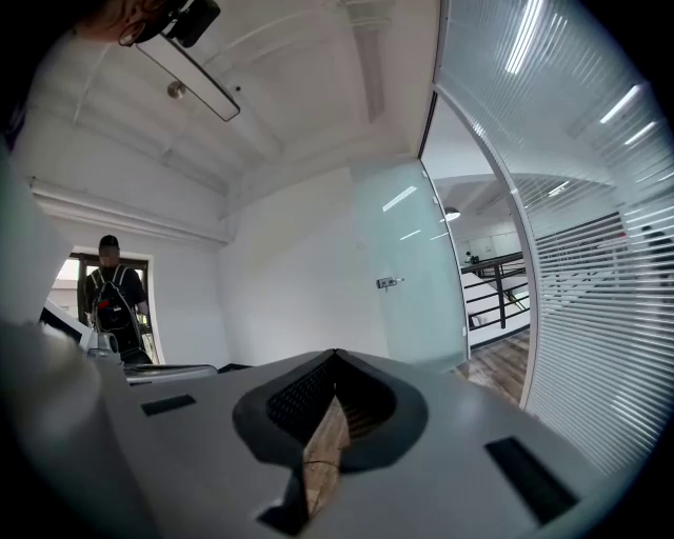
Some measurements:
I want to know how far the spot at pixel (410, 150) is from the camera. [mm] It's about 1634 mm away.
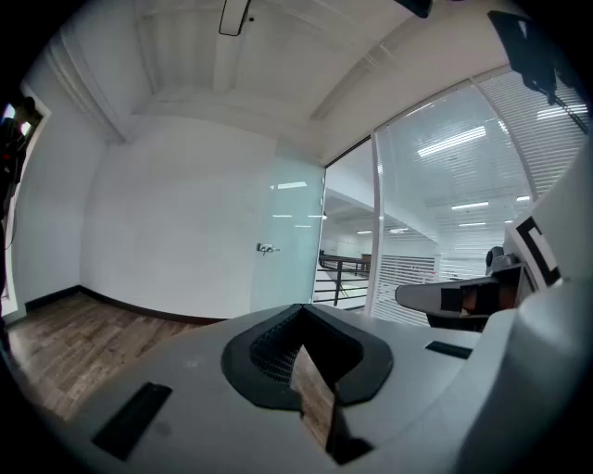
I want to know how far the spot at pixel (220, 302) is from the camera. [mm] It's about 1423 mm away.
